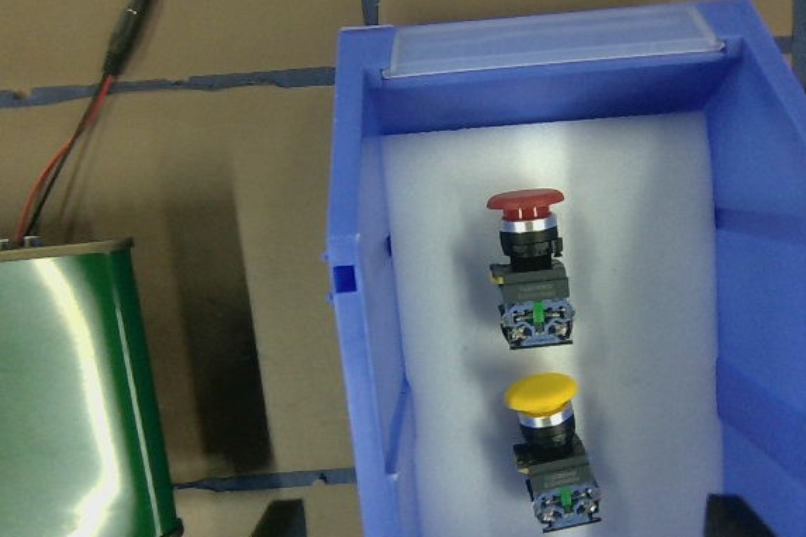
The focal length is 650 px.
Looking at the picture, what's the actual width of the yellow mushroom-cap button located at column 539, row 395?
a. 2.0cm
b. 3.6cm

b

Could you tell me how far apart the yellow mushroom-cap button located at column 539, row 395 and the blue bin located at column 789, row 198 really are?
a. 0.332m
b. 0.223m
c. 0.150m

c

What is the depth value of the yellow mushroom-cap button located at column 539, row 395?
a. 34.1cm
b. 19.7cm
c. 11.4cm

a

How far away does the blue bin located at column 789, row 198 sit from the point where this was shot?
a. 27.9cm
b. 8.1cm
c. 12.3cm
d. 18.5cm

a

